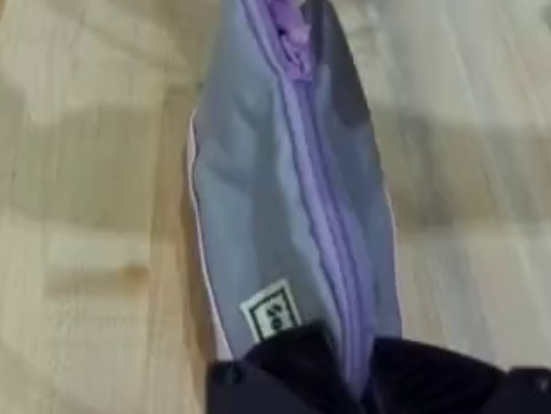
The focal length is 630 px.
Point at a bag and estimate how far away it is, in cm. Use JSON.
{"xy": [291, 207], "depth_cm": 20.0}
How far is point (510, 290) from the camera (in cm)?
30.9
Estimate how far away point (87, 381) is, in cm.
26.0
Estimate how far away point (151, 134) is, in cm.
32.9
